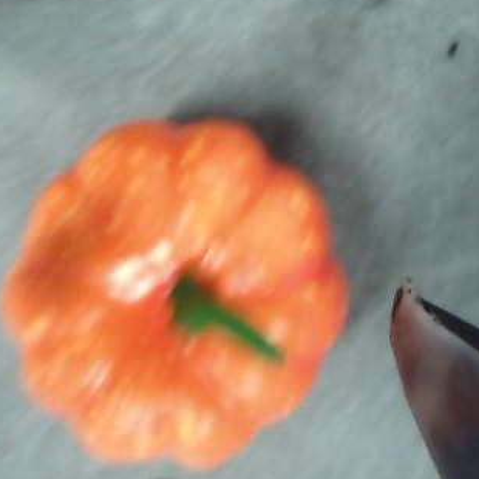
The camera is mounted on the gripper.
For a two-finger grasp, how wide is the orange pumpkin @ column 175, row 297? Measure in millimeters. Close to 77 mm.
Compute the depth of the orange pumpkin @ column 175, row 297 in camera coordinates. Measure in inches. Roughly 6.2 in from the viewpoint.
